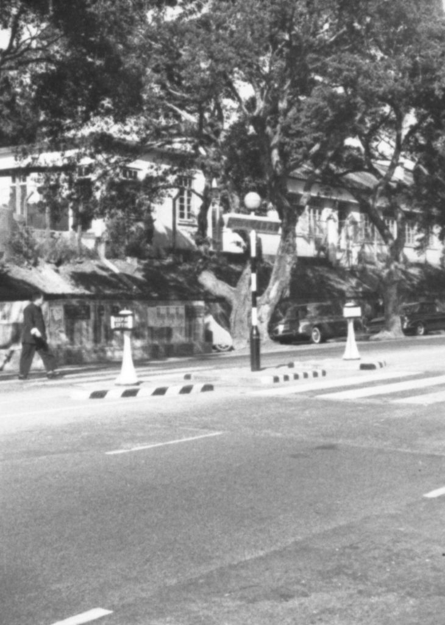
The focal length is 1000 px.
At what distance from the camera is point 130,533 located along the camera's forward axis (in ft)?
21.8

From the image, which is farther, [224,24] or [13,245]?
[13,245]

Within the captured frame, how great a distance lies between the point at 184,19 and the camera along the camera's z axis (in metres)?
30.2

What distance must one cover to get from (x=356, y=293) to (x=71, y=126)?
2701cm

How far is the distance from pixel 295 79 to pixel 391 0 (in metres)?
3.66

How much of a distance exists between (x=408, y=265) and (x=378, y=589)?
56647mm

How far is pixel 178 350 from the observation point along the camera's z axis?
31.5 m

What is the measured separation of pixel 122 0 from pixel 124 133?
378 inches

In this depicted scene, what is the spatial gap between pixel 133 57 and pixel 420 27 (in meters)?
9.07

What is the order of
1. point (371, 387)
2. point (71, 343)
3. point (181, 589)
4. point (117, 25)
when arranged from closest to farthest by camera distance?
point (181, 589), point (371, 387), point (117, 25), point (71, 343)

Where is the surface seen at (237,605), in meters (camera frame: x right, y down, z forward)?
(0.08, 1.50, 5.15)

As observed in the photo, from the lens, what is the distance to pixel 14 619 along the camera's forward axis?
16.3 feet

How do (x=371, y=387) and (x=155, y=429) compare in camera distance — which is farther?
(x=371, y=387)

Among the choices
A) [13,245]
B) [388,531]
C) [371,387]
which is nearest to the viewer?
[388,531]

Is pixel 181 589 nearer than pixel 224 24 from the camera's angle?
Yes

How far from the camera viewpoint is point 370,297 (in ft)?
171

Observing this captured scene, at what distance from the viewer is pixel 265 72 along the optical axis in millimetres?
30812

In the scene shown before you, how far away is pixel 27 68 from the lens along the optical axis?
23.9 m

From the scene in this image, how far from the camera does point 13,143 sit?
1029 inches

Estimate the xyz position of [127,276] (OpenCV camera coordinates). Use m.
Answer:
(-3.84, -1.47, 40.72)

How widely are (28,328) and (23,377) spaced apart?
0.98 m

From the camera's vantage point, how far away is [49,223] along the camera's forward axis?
3825 cm

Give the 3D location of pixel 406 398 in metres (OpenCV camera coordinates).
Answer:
(2.57, 1.20, 14.03)
